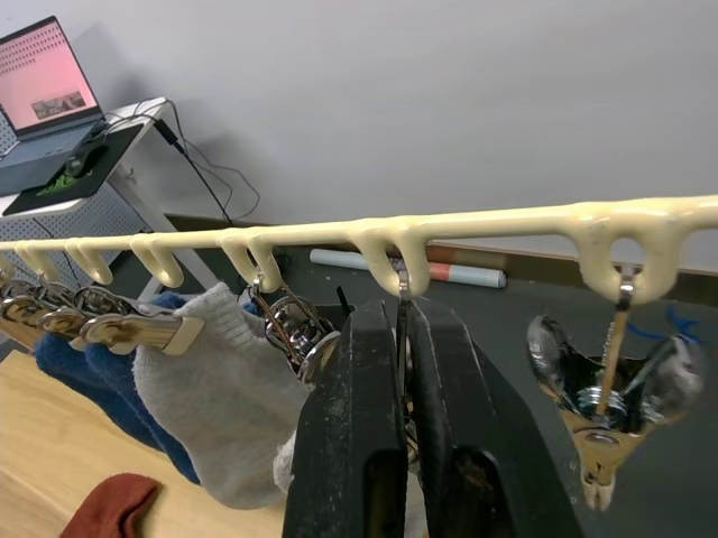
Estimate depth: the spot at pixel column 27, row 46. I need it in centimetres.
110.0 cm
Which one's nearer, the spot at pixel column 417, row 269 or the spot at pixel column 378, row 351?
the spot at pixel column 378, row 351
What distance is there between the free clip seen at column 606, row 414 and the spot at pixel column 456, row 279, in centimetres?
118.9 cm
